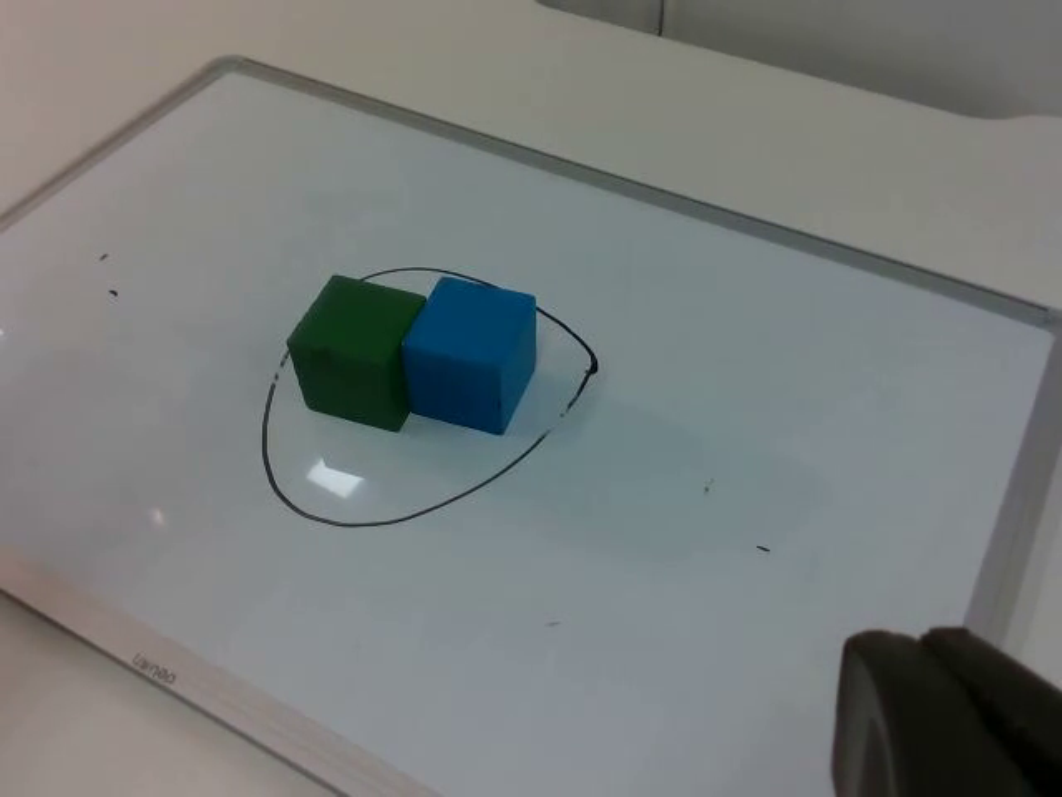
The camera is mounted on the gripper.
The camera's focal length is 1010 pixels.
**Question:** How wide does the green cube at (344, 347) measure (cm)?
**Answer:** About 5.3 centimeters.

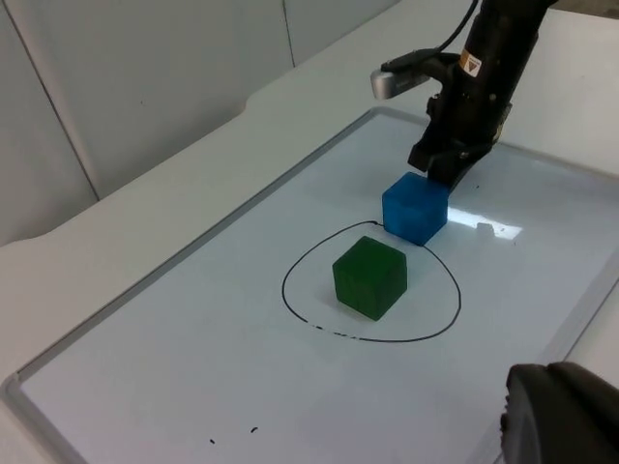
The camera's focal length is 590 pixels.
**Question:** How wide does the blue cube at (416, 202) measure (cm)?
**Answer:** About 7.4 centimeters.

